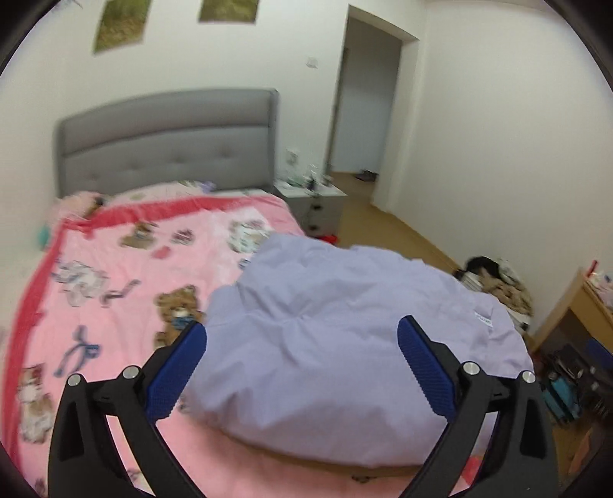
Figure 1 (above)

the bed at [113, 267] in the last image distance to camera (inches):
25.2
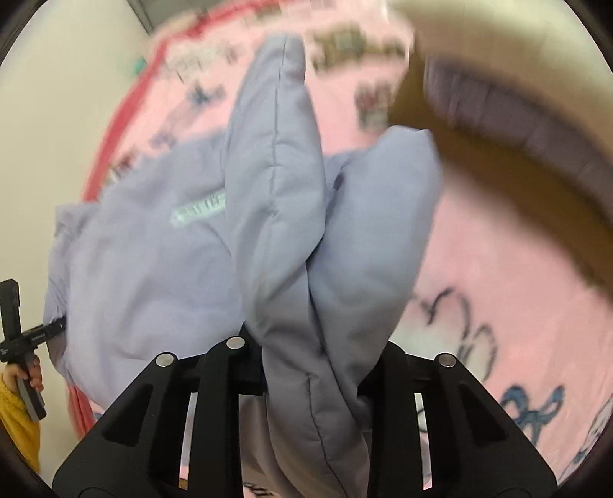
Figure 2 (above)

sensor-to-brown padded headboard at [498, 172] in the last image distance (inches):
6.9
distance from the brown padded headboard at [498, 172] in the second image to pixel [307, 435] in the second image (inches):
10.7
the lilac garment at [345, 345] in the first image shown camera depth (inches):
8.4
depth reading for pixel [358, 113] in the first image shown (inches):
124.7
